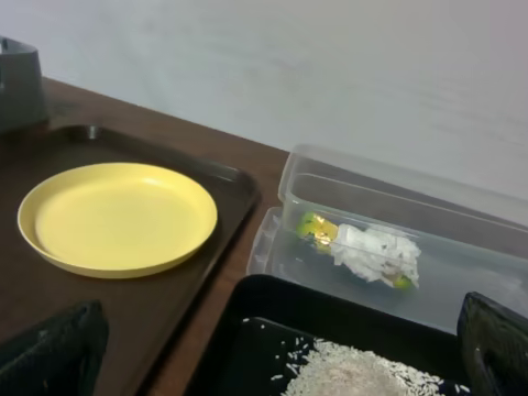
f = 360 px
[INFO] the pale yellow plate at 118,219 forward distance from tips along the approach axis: 0.255 meters
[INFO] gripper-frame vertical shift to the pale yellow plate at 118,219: 0.105 meters down
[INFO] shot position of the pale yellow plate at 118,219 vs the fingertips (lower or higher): Higher
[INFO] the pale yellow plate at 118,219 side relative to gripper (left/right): Left
